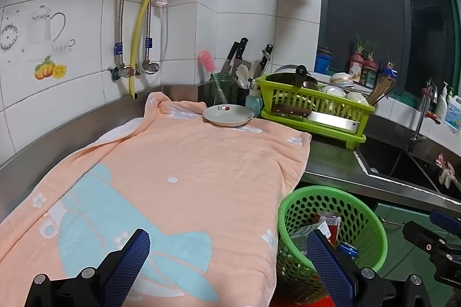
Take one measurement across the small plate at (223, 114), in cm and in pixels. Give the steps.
Physical size: about 18.3 cm
Edge pixels: (202, 115), (253, 115)
Size in the image = 253 - 202 = 51 px
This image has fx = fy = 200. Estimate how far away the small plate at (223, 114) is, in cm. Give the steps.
Depth = focal length * physical size / size in the image = 200 * 18.3 / 51 = 71.8 cm
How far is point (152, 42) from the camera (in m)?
0.592
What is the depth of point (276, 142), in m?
0.552
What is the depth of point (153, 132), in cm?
58.4
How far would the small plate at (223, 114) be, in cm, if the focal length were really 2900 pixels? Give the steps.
Depth = focal length * physical size / size in the image = 2900 * 18.3 / 51 = 1040.6 cm
